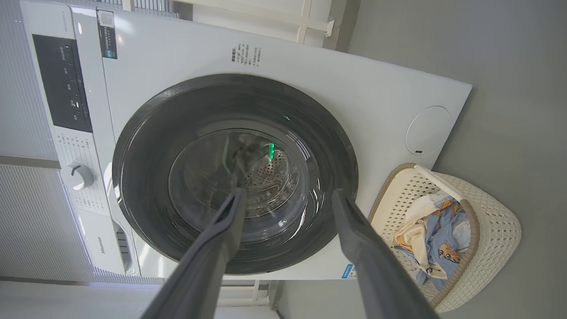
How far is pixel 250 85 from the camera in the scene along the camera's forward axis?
0.332 metres

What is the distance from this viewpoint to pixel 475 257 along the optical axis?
294 mm

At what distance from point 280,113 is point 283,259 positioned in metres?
0.343

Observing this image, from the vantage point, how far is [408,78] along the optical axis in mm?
385

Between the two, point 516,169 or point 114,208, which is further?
point 114,208

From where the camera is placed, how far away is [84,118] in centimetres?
35.3

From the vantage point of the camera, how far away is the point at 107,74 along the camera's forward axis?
12.80 inches

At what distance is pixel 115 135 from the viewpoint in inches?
14.53

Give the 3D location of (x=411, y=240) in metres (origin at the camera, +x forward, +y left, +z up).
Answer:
(0.457, -0.272, -0.172)

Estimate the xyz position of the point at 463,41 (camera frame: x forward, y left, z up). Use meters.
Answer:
(0.454, -0.390, 0.254)

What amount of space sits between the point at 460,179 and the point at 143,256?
691mm

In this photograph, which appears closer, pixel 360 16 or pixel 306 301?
pixel 360 16

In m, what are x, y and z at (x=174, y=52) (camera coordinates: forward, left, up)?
(0.322, 0.161, 0.160)

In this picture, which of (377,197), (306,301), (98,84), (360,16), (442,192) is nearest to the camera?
(98,84)

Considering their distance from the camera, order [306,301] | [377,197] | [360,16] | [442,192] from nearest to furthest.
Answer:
[442,192], [377,197], [360,16], [306,301]

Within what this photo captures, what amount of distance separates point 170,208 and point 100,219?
0.152 metres

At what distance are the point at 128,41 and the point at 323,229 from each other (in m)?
0.481

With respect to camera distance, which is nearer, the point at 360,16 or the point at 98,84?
the point at 98,84

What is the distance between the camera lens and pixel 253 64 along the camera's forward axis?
0.343m

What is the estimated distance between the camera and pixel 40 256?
1.179 m

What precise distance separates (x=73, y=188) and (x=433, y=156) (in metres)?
0.730

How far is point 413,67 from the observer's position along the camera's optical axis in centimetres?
59.3

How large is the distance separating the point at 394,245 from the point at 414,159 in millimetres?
213
